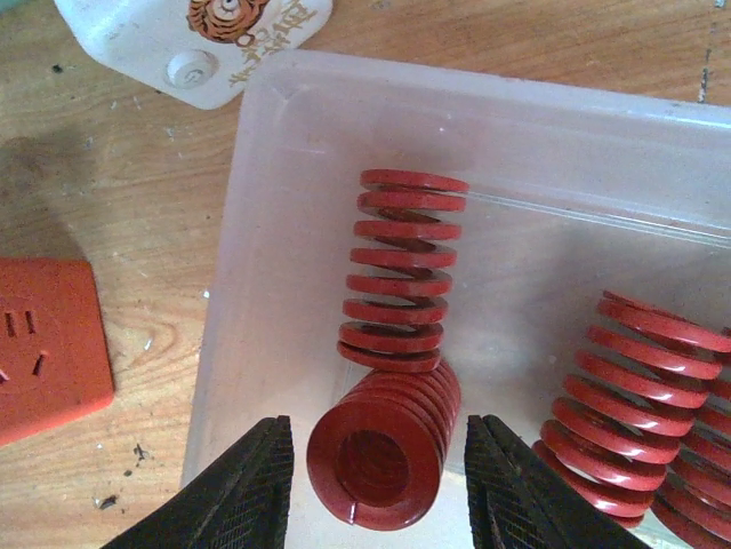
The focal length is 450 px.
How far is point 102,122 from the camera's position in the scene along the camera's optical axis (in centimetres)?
16.8

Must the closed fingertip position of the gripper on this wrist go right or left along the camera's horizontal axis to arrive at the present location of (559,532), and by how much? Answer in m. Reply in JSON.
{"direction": "right", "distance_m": 0.021}

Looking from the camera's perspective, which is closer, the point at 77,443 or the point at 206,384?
the point at 206,384

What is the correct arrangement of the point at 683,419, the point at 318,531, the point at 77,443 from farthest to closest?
the point at 77,443
the point at 318,531
the point at 683,419

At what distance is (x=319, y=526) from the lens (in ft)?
0.52

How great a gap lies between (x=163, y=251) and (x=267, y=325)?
9.0cm

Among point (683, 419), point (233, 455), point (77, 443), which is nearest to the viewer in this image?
point (233, 455)

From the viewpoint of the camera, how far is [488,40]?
0.13 meters

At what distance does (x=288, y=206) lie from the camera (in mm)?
95

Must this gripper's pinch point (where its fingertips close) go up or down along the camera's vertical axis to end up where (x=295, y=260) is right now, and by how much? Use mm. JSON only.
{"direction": "up", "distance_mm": 38}

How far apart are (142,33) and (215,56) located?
0.91 inches

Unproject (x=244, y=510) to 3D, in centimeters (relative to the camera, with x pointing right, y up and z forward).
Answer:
(-2.0, -3.5, 6.8)

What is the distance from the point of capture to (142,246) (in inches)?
6.62

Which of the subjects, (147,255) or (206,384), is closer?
(206,384)

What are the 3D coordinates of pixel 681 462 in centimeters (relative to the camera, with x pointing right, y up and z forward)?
(7.5, -4.5, 10.8)

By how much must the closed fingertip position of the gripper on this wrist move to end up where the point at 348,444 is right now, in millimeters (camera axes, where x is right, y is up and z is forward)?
(-6, -2, 2)

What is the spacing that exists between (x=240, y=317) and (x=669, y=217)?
0.12 metres

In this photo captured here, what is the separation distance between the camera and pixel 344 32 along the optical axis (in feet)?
0.47

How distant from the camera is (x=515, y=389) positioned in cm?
13.7

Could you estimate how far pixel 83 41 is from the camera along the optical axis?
10.3 centimetres

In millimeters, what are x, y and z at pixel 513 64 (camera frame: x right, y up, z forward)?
(42, 64, 131)

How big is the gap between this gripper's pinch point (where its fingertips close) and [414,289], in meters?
0.04

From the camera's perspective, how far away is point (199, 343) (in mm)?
166

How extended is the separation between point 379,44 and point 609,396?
0.396ft

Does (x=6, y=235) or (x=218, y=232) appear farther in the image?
(x=6, y=235)

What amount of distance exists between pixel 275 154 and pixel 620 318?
0.282 ft
